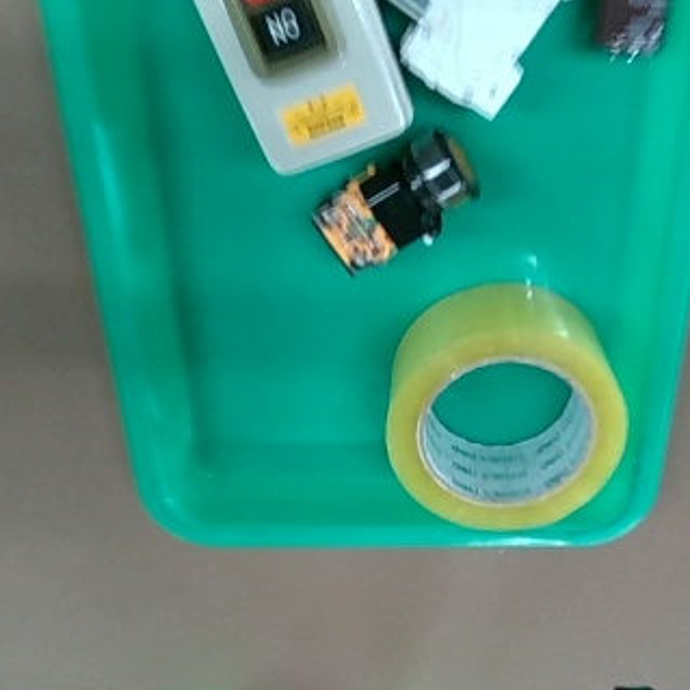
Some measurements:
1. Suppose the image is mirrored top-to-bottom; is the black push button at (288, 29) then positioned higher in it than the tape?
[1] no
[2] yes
1
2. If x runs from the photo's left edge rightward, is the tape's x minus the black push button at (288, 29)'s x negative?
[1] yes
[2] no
2
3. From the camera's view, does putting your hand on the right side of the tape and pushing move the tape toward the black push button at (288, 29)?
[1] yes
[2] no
1
